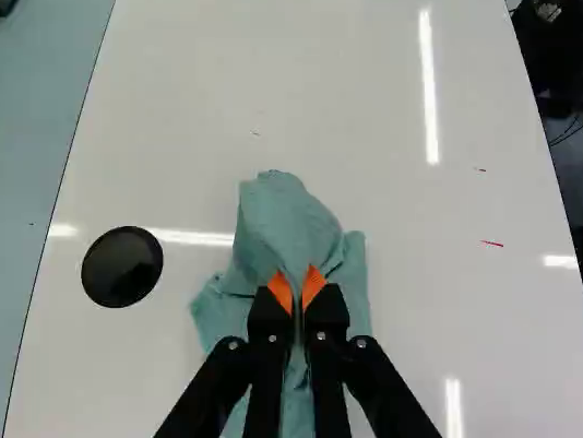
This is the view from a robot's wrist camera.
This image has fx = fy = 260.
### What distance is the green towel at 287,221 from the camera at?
185 millimetres

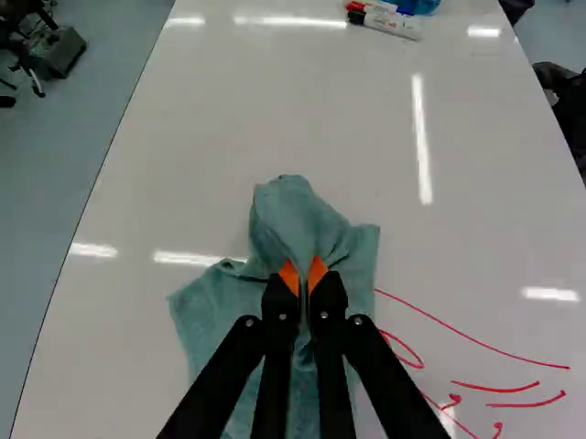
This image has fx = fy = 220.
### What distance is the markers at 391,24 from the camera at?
339 millimetres

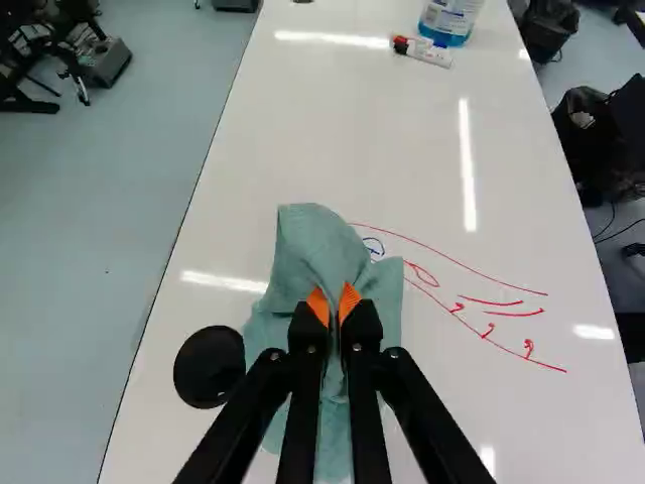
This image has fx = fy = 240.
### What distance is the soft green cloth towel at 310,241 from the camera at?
187 millimetres

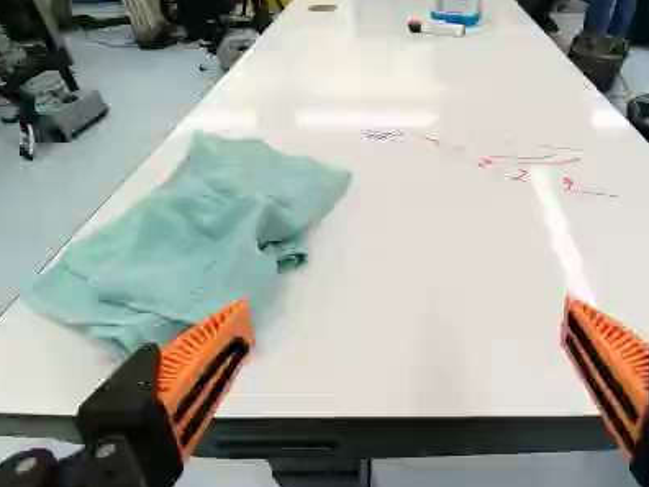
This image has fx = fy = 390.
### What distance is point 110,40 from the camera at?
3875 millimetres

